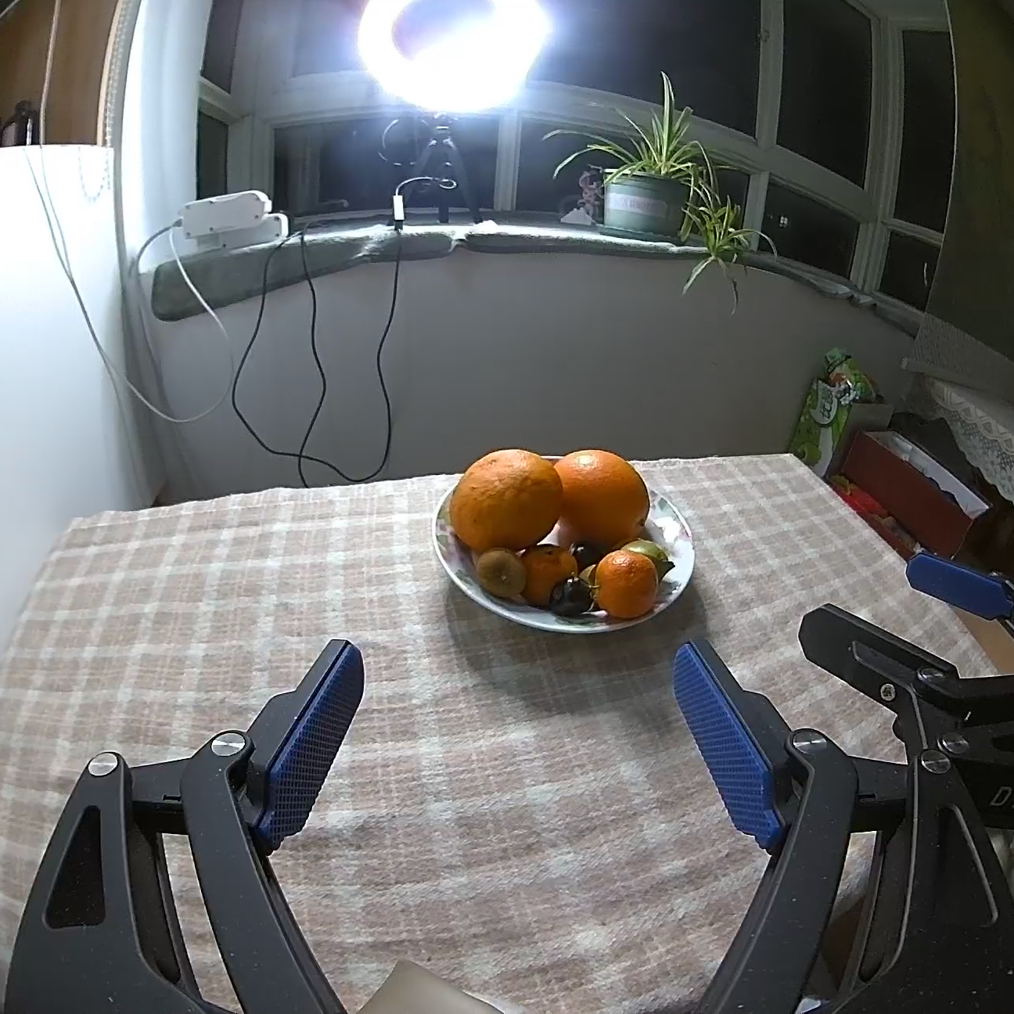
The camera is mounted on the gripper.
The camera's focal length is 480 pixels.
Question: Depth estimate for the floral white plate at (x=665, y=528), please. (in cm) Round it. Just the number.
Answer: 34

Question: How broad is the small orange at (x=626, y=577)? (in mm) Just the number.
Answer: 34

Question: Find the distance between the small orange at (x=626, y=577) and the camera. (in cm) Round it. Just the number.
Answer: 25

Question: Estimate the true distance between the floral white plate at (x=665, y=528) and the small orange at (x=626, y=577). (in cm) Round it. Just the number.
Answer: 11

